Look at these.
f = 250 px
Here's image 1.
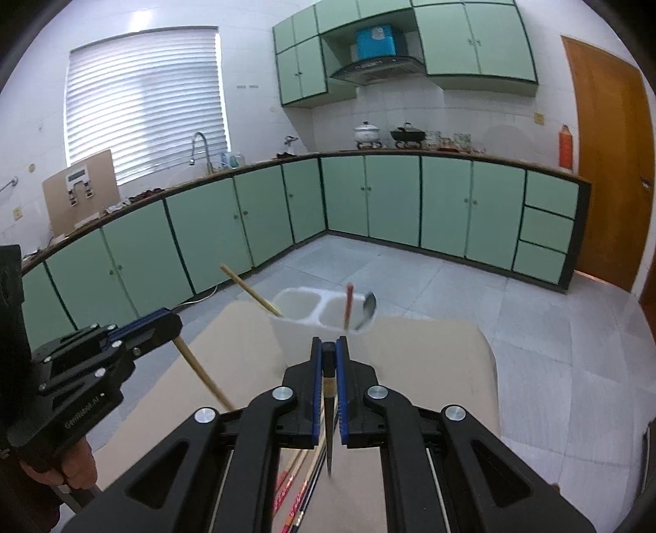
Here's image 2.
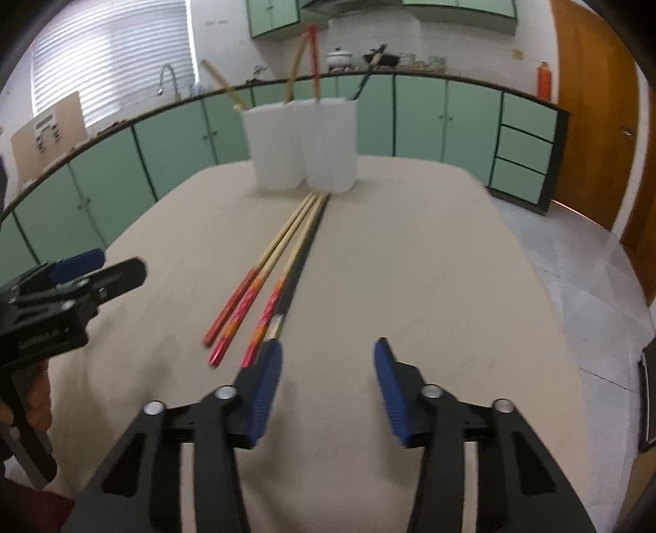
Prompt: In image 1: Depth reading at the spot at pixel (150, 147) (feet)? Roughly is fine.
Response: 5

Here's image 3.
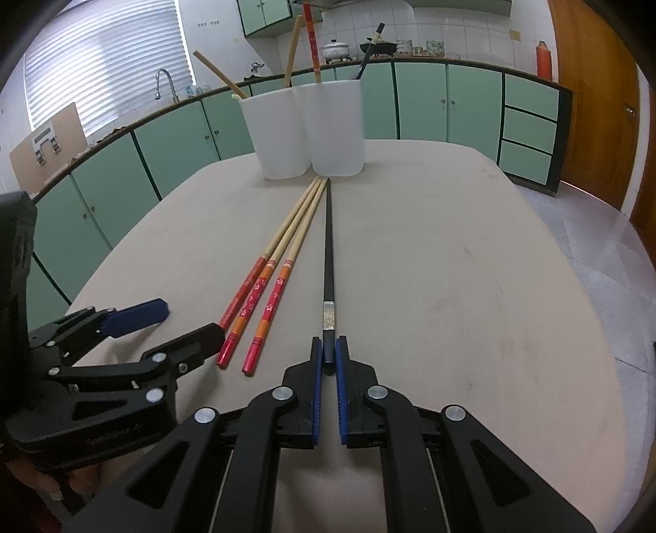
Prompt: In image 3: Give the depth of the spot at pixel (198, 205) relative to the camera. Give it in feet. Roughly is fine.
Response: 1

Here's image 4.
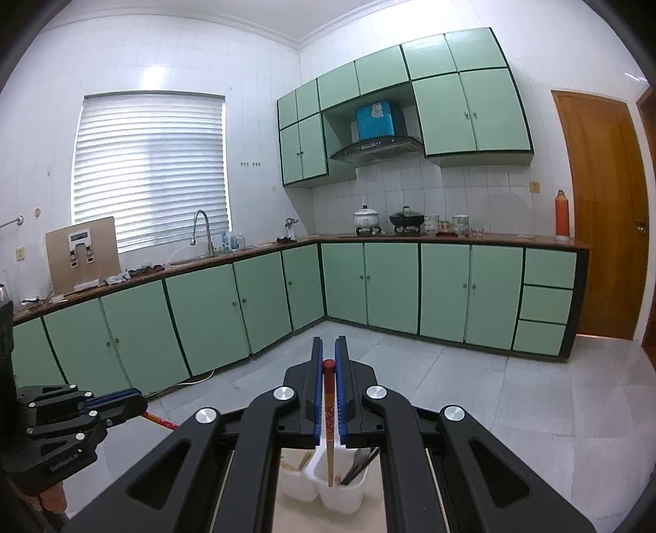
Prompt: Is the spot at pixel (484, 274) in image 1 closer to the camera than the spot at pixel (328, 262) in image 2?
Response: nope

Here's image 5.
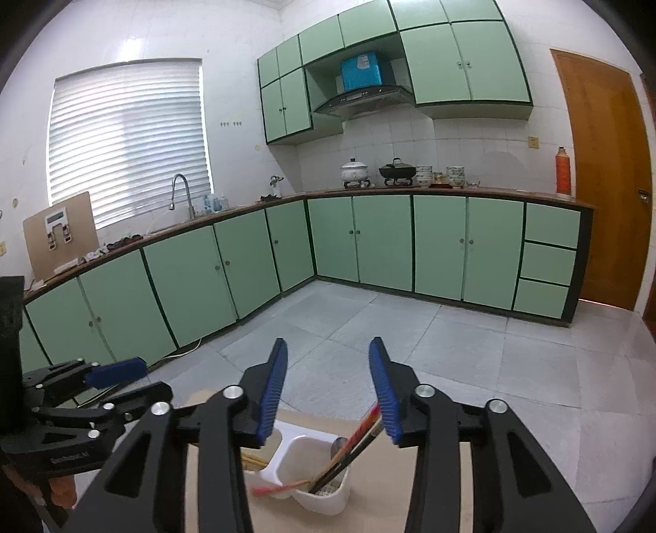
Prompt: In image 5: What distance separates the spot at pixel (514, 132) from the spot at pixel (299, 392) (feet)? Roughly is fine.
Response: 7

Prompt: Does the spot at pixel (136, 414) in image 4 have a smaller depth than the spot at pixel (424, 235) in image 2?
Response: yep

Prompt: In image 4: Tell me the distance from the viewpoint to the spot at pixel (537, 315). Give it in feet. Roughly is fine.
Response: 4

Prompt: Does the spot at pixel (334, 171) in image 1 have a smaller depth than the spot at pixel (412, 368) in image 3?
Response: nope

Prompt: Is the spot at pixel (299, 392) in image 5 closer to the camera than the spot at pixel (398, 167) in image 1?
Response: yep

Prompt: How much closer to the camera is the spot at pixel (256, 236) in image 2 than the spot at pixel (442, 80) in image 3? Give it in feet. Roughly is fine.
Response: 3

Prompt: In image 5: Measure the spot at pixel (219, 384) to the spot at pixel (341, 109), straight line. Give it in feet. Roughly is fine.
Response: 7

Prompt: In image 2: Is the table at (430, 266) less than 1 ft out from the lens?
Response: yep

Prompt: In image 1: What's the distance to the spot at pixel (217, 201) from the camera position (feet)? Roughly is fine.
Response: 5

